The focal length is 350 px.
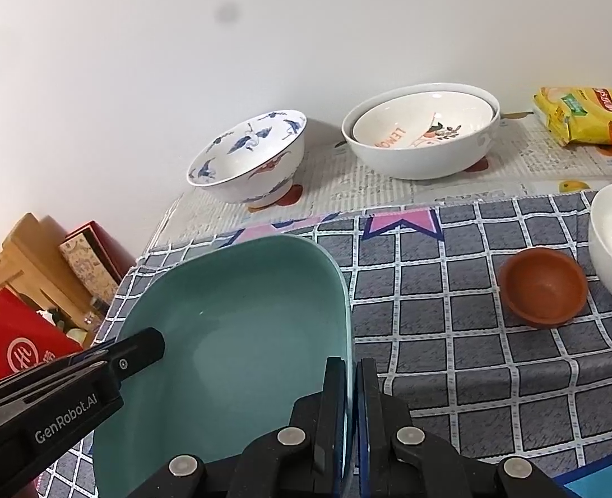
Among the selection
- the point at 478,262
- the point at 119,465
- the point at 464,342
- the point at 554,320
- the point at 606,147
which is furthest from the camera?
the point at 606,147

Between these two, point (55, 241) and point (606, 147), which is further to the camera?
point (55, 241)

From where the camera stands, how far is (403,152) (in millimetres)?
328

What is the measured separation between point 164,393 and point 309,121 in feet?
1.515

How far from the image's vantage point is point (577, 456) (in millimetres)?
137

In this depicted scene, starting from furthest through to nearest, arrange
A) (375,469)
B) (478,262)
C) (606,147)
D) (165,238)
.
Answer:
(165,238)
(606,147)
(478,262)
(375,469)

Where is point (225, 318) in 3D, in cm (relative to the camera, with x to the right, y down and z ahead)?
(-4.3, 3.6, 17.4)

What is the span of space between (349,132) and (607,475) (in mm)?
439

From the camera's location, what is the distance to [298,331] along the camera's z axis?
0.149 metres

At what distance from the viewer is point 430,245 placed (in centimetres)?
31.1

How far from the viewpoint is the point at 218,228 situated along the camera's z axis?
48.0cm

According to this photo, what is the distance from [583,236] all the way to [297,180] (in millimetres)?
376

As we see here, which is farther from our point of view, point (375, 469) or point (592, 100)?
point (592, 100)

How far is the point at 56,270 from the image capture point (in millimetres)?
739

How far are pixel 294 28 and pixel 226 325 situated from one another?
43.5 cm

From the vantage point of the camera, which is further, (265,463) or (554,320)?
(554,320)

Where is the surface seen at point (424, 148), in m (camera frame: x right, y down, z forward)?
(0.114, -0.101, 0.315)

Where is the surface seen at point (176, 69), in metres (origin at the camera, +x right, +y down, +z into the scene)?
(-0.218, -0.292, 0.481)

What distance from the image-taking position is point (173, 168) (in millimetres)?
612

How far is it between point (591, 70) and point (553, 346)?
473 millimetres

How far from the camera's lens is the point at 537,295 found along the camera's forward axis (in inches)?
8.74

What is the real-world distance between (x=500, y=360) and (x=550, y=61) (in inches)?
18.19

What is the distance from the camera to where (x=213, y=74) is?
484 millimetres
